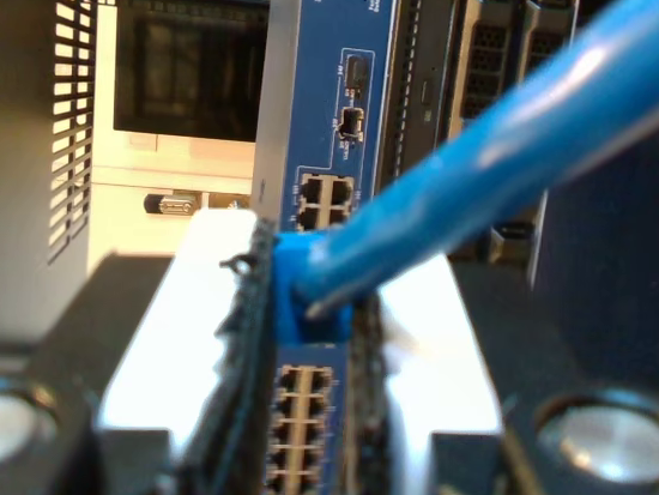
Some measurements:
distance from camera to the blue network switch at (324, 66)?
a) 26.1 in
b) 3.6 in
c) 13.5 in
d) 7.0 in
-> c) 13.5 in
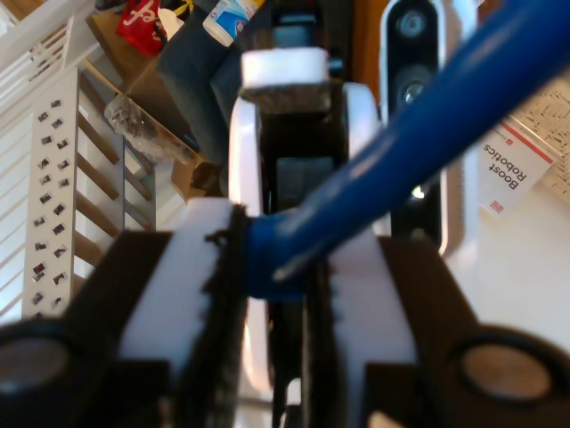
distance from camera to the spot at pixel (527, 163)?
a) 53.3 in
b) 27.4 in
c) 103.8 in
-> a) 53.3 in
